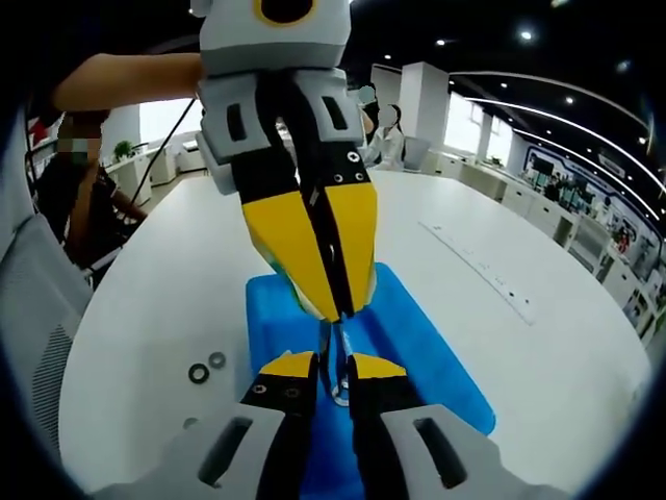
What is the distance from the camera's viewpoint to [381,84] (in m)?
3.514

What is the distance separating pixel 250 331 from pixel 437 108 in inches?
183.37

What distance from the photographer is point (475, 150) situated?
14.145ft

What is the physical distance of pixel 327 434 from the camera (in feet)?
0.364

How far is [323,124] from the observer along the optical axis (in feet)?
0.280

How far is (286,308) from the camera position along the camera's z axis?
0.183 metres

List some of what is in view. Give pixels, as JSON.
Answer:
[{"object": "tweezers", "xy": [333, 359]}]

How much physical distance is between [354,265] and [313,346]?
0.123m

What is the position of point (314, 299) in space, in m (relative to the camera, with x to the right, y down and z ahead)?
(-0.007, 0.015, 0.072)

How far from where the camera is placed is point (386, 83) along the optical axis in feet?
11.523

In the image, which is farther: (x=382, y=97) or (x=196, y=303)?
(x=382, y=97)

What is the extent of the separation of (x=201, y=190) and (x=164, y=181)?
3.891 m

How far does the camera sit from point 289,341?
0.573ft

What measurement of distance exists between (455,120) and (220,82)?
553.0 cm

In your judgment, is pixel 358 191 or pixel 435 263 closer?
pixel 358 191

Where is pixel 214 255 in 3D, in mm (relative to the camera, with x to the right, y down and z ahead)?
(-162, 1, 268)

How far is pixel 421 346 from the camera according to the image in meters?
0.142

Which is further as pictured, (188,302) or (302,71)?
(188,302)
